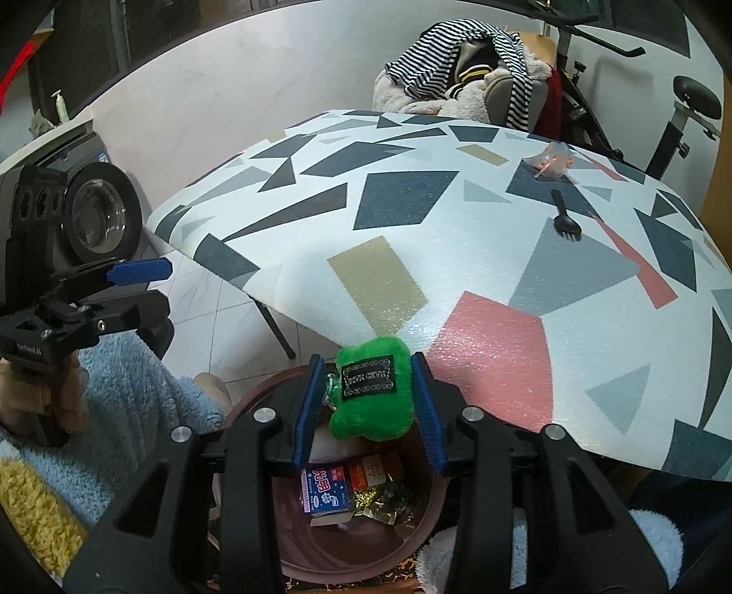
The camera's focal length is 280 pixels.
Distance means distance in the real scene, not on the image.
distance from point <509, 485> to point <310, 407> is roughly 6.4 cm
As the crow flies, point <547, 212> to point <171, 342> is 108.7 cm.
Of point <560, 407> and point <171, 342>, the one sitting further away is point <171, 342>.
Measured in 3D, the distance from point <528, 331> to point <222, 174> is 52.1 cm.
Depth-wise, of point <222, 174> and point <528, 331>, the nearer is point <528, 331>.
